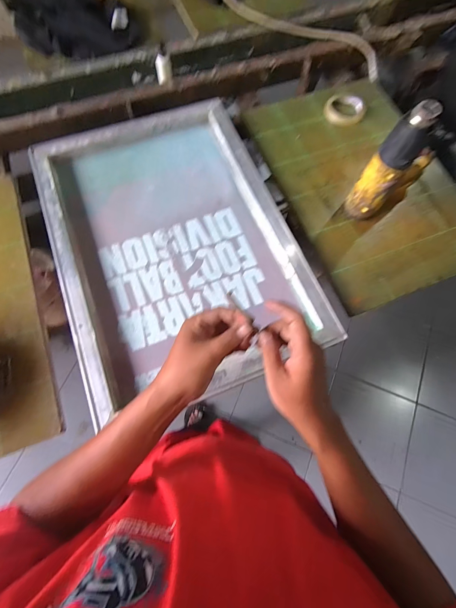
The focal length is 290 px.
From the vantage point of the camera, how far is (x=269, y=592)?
202 mm

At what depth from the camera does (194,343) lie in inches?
12.77

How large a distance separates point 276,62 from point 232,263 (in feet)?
1.913

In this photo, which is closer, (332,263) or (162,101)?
(332,263)

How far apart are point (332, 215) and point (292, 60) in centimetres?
45.3

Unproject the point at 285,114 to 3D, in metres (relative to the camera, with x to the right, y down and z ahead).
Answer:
(0.149, -0.489, 0.756)

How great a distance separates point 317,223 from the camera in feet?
2.158

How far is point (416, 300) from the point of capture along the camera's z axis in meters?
1.489

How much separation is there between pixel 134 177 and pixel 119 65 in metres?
0.321

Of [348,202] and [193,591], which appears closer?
[193,591]

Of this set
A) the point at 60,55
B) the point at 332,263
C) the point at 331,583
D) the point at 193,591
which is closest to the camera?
the point at 193,591

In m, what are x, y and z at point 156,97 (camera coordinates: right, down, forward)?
(-0.175, -0.508, 0.722)

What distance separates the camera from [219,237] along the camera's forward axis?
0.641 meters

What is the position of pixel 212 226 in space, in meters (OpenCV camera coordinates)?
(-0.034, -0.172, 0.650)

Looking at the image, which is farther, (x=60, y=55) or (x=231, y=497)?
(x=60, y=55)

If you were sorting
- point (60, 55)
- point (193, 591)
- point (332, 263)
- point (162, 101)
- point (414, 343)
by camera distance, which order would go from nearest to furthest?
1. point (193, 591)
2. point (332, 263)
3. point (162, 101)
4. point (60, 55)
5. point (414, 343)

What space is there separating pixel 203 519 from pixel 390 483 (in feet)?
4.551

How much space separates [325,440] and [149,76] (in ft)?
3.148

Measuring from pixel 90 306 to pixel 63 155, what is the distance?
38.9 centimetres

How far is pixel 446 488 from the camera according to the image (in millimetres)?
1365

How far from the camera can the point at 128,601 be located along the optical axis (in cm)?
18.8

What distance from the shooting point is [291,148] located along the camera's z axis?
0.730 metres

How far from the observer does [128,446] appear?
0.323 meters
